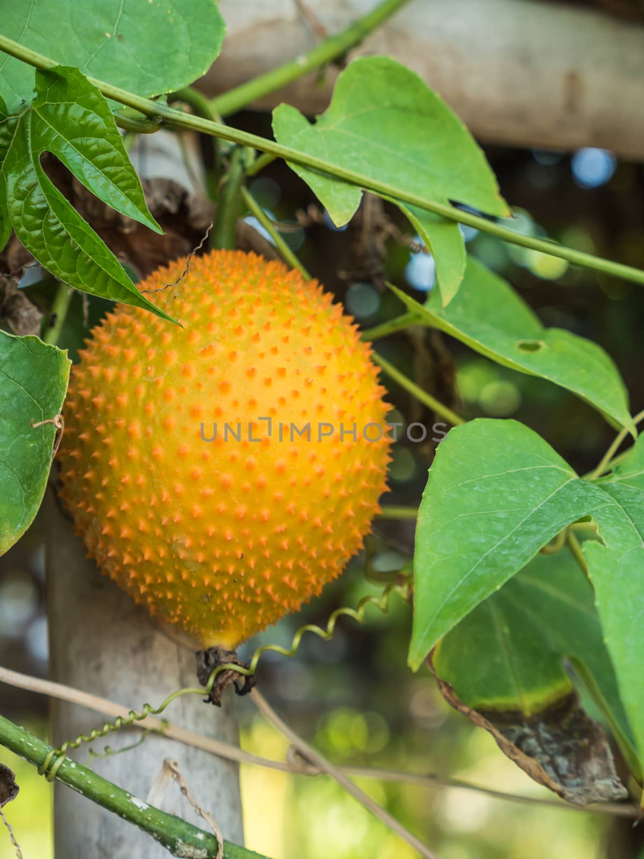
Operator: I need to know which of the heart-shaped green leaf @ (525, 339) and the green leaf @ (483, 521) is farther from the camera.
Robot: the heart-shaped green leaf
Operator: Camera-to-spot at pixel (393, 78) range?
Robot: 42.9 cm
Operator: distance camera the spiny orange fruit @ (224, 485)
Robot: 35.2 cm
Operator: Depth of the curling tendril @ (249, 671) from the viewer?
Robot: 38.0 cm
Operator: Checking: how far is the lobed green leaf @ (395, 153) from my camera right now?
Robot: 42.0 cm
